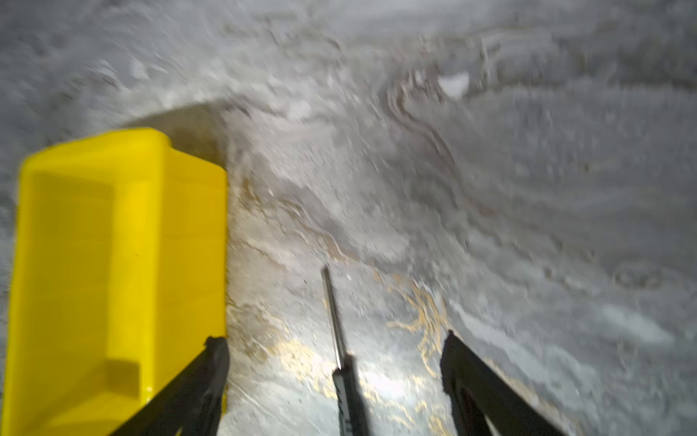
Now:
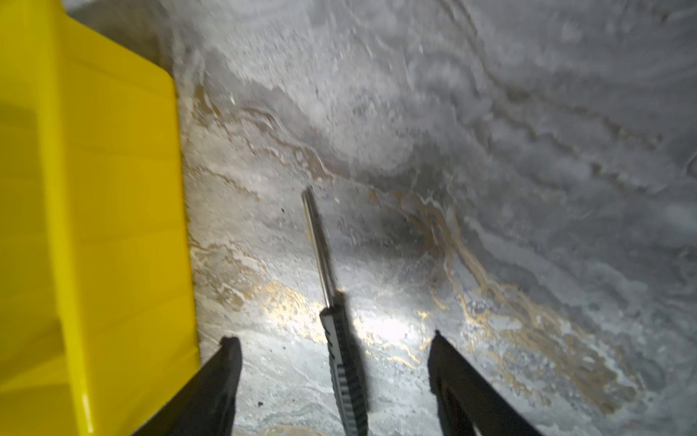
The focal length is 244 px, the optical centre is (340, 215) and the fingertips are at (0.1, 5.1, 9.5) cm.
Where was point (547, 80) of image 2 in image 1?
[507, 202]
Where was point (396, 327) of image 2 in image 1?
[395, 389]
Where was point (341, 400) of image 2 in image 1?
out of view
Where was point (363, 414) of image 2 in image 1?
out of view
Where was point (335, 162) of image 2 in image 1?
[348, 247]
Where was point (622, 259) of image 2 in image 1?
[574, 346]
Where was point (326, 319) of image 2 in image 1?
[337, 377]
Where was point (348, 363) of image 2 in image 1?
[354, 419]
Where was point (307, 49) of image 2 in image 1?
[330, 162]
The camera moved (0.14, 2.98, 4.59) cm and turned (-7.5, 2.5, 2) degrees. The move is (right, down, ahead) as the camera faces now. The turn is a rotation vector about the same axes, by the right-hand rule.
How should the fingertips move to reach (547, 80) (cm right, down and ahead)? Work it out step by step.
Same point in image 1: (507, 202)
Lens distortion: small, but non-square pixels can throw off triangulation
Estimated depth: about 12.4 cm
Right of the camera: about 10.6 cm
Down from the camera: about -6.4 cm
Offset = (right, down, depth) - fingertips = (10.6, -6.4, 12.4) - (0.1, 5.1, 9.5) = (10.5, -11.5, 2.9) cm
Between the fingers? no
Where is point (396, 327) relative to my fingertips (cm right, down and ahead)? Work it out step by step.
Same point in image 1: (395, 389)
Lens distortion: small, but non-square pixels can throw off triangulation
Estimated depth: about 15.2 cm
Right of the camera: about 3.5 cm
Down from the camera: about 6.5 cm
Offset = (right, down, depth) - fingertips = (3.5, 6.5, 15.2) - (0.1, 5.1, 9.5) = (3.4, 1.4, 5.7) cm
Between the fingers? no
